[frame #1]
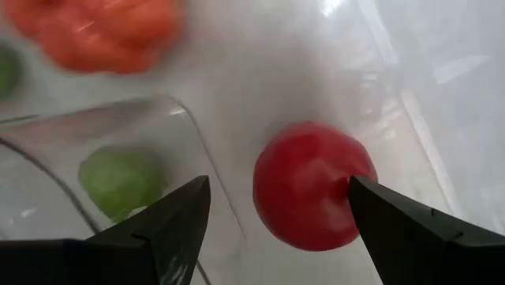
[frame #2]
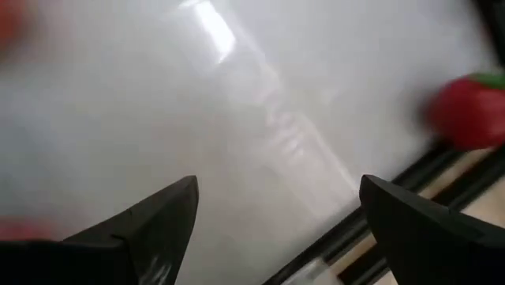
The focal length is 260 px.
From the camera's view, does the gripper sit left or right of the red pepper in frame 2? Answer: Left
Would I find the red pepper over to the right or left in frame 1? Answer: Left
